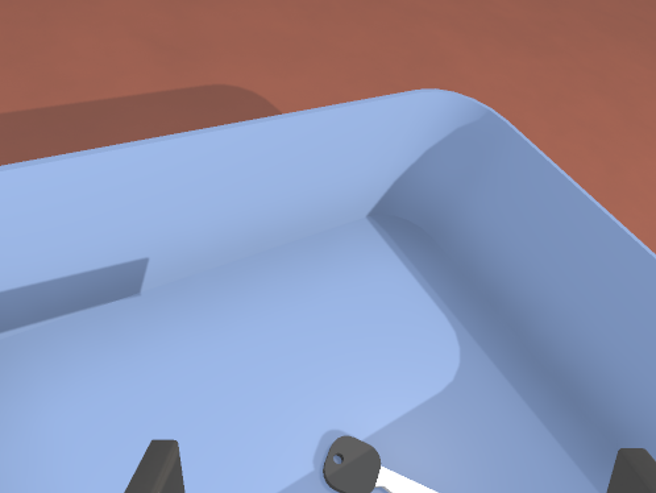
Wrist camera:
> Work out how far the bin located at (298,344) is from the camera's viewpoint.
Around 20.9 centimeters.
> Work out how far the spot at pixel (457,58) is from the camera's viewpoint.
Around 42.3 centimeters.
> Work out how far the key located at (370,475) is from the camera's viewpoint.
Around 17.7 centimeters.
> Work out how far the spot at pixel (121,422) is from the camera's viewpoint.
Around 17.2 centimeters.
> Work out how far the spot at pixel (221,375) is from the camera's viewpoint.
Around 19.2 centimeters.
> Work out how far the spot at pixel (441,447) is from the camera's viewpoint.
Around 19.4 centimeters.
